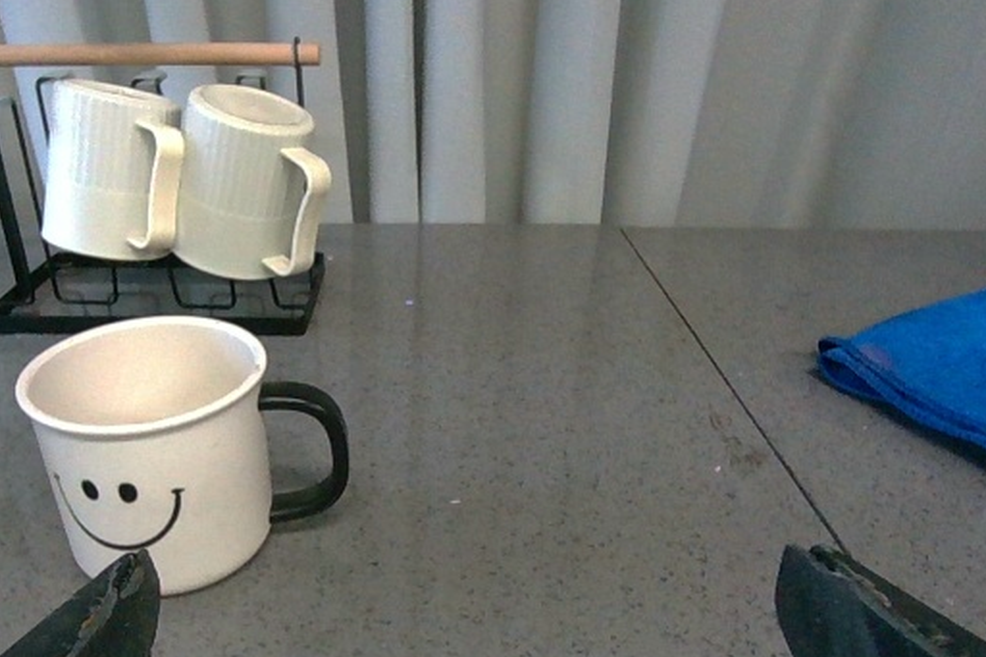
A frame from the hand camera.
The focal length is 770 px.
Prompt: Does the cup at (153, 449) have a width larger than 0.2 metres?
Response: Nope

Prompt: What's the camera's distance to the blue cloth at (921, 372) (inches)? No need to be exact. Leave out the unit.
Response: 16

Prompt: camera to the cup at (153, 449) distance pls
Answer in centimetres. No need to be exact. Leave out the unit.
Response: 26

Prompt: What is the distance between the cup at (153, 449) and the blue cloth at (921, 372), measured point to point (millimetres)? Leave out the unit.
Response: 406

